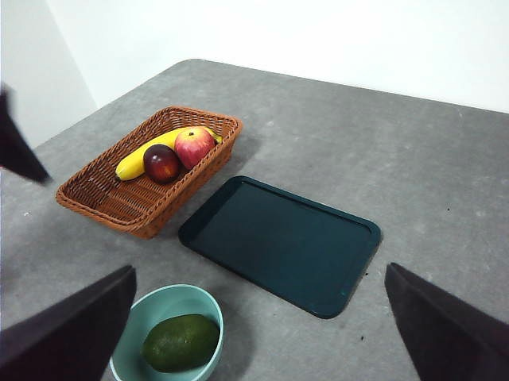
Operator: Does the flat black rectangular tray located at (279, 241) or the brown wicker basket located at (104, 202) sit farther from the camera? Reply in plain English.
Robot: The brown wicker basket is further away.
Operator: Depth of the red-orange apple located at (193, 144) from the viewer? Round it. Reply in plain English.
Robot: Approximately 0.60 m.
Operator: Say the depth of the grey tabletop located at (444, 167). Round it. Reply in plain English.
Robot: Depth: 0.58 m.
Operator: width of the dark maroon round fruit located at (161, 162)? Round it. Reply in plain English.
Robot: The dark maroon round fruit located at (161, 162): about 0.06 m.
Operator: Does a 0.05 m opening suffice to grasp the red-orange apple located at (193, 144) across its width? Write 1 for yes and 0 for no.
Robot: 0
